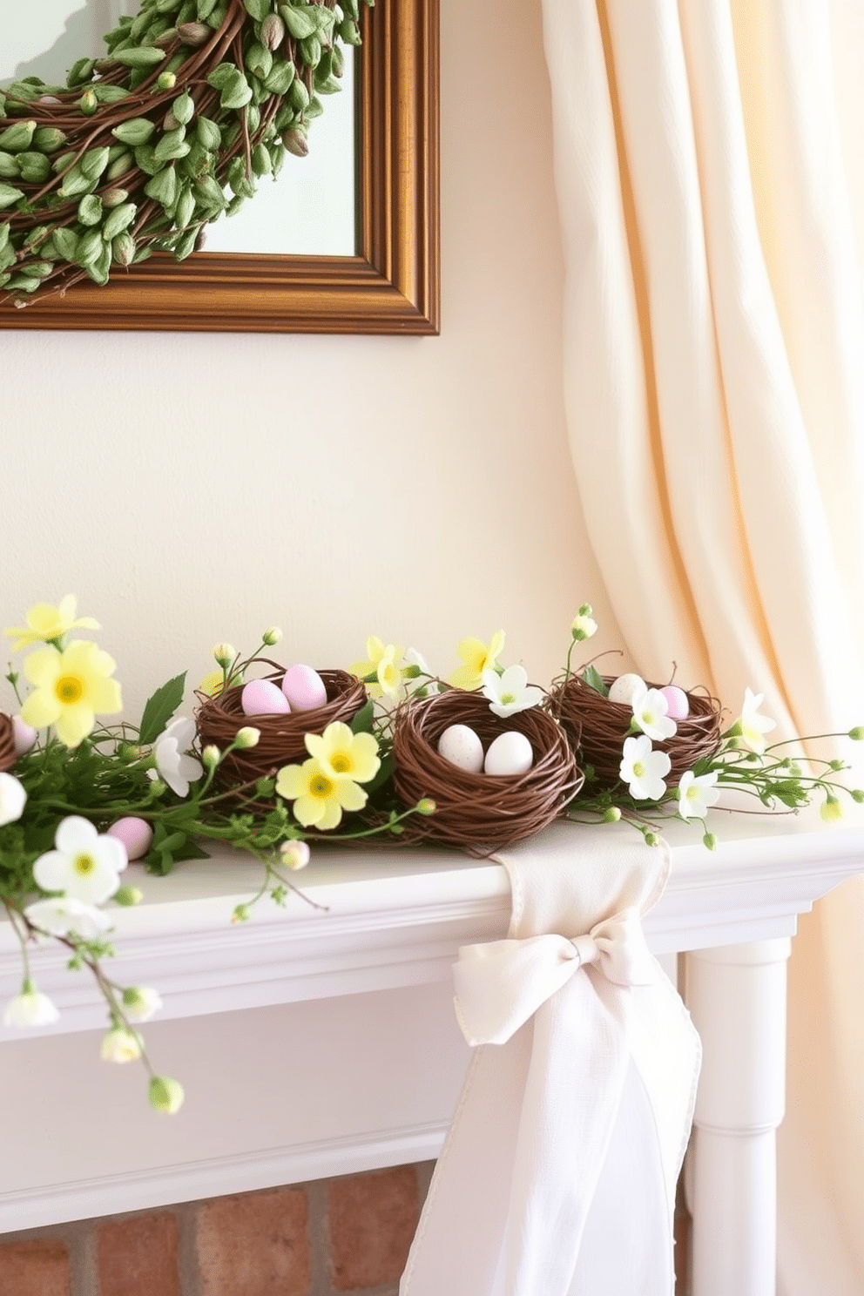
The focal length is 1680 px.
**Would you mind estimating how wide the nest filled with eggs near <482, 791> is?**
About 127 millimeters

**Jaw opening for the yellow flower near <70, 688>?**
About 59 millimeters

**the nest filled with eggs near <482, 791> vs the white flower near <82, 862>, which is further away**
The nest filled with eggs

**In this image, is the white flower near <82, 862> narrower than 100 millimeters? Reply YES or NO.**
YES

**Work out how far the yellow flower near <70, 688> is from the camera's viewpoint.**
About 1035 millimeters

